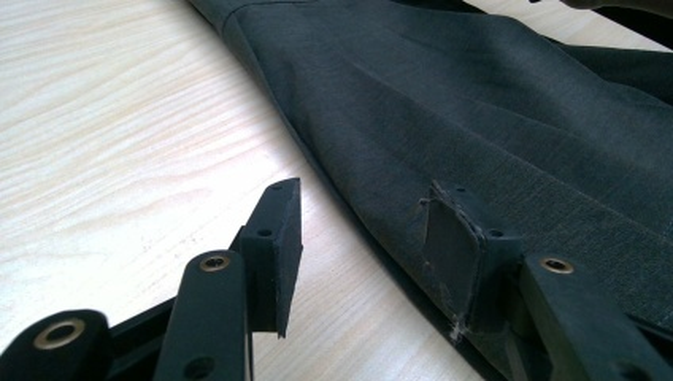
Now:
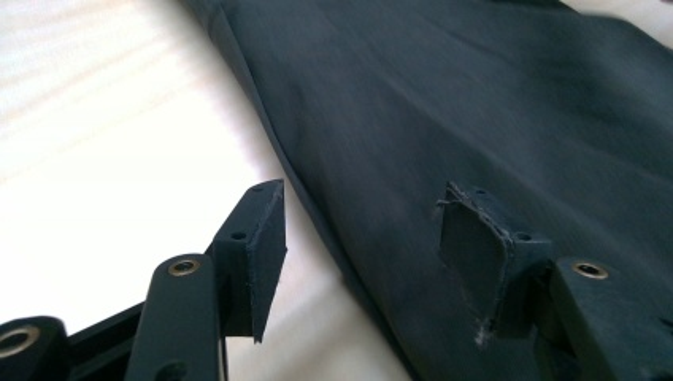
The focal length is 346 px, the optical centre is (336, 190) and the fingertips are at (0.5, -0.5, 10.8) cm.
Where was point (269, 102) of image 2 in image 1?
[271, 79]
